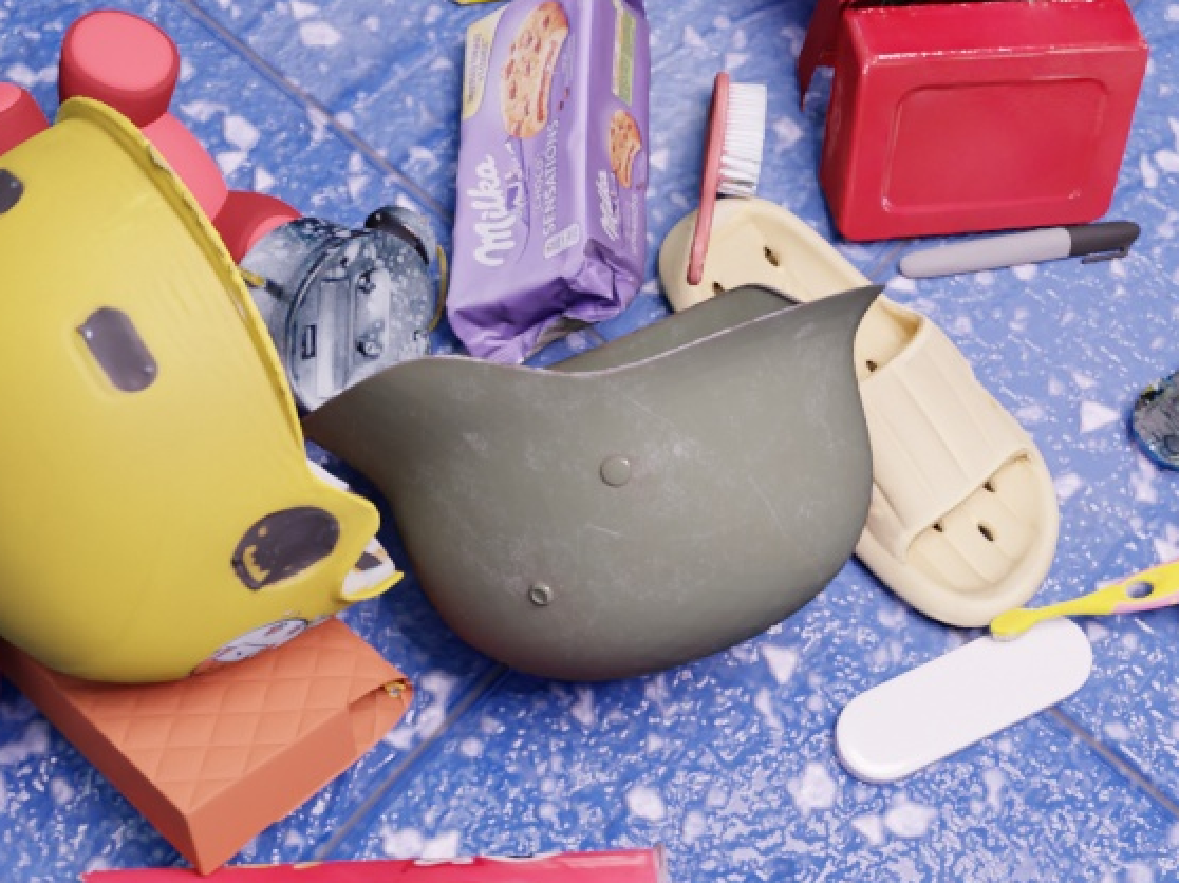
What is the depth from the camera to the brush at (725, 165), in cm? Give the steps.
Edge pixels: (726, 72), (694, 284)
True span across the view ≈ 10.8 cm
Span in pixels = √((726 - 694)² + (284 - 72)²) = 214 px
Focal length ≈ 1940 px
Depth = focal length · true span / span in pixels = 1940 · 10.8 / 214 = 97.9 cm
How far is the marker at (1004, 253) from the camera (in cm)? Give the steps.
Edge pixels: (898, 263), (1139, 235)
True span across the view ≈ 13.0 cm
Span in pixels = √((1139 - 898)² + (263 - 235)²) = 243 px
Depth = focal length · true span / span in pixels = 1940 · 13.0 / 243 = 103.8 cm
